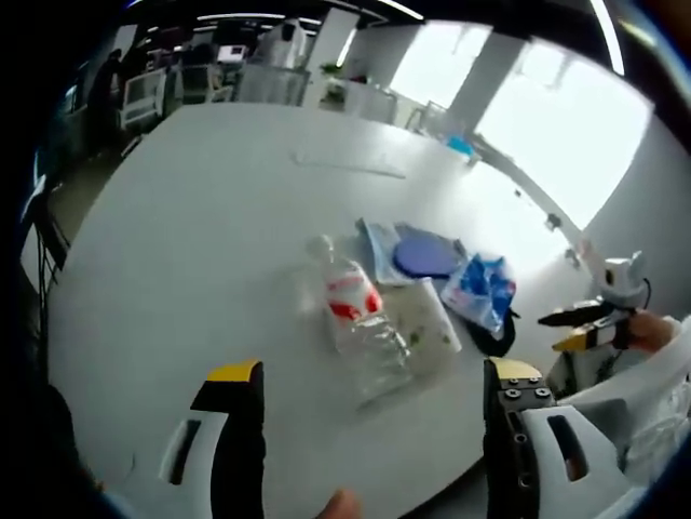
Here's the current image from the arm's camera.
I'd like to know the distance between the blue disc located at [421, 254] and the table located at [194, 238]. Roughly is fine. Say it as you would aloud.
Three hundred twenty-two millimetres
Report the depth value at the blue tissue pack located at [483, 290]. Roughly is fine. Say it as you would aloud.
Two hundred eighty millimetres
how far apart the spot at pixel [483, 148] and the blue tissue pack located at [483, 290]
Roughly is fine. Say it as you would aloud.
Two thousand six hundred fifty-three millimetres
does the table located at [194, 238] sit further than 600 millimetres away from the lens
No
